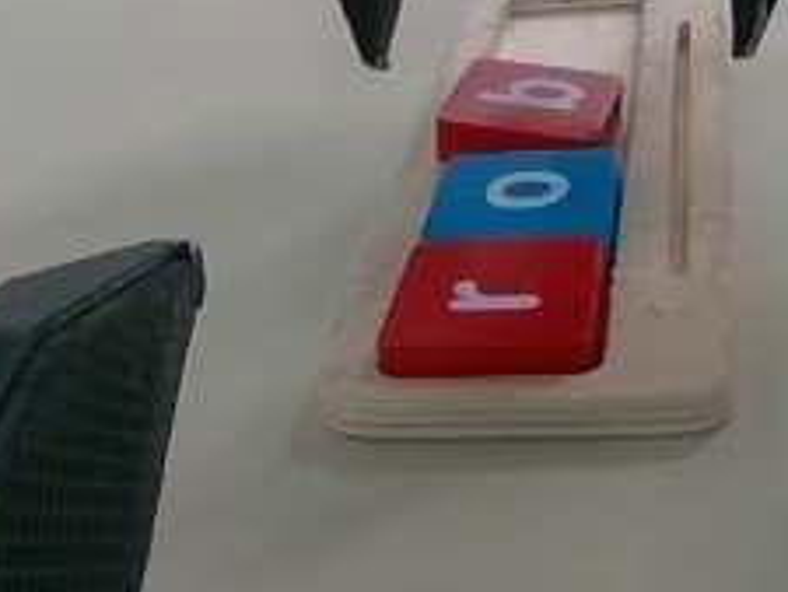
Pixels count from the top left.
> Quick one: is the red block at (481, 310) under 0.6 inches wide?
No.
> Need depth of the red block at (481, 310) from the camera.
8.6 inches.
> Where along the depth axis is the blue block at (495, 197), counting from the camera?
9.8 inches.
